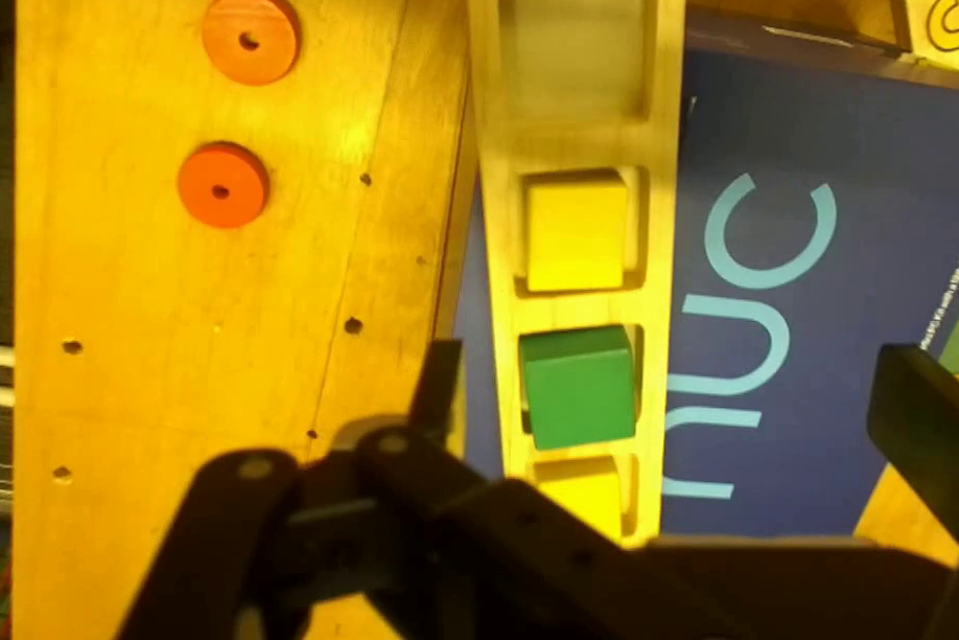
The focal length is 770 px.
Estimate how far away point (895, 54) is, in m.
0.288
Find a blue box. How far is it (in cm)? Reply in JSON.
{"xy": [828, 346], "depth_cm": 26.4}
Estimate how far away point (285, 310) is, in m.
0.373
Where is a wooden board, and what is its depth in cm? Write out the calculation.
Position in the image: (579, 306)
Edges: (485, 229), (674, 229)
Span in pixels = 674 - 485 = 189 px
Actual span ≈ 5.5 cm
Distance from the camera = focal length * actual span / span in pixels = 770 * 5.5 / 189 = 22.4 cm
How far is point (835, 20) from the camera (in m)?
0.336
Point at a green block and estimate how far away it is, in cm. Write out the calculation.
Position in the image: (581, 394)
Edges: (573, 329), (586, 444)
Span in pixels = sqrt((586 - 573)^2 + (444 - 329)^2) = 116 px
Actual span ≈ 3.7 cm
Distance from the camera = focal length * actual span / span in pixels = 770 * 3.7 / 116 = 24.6 cm
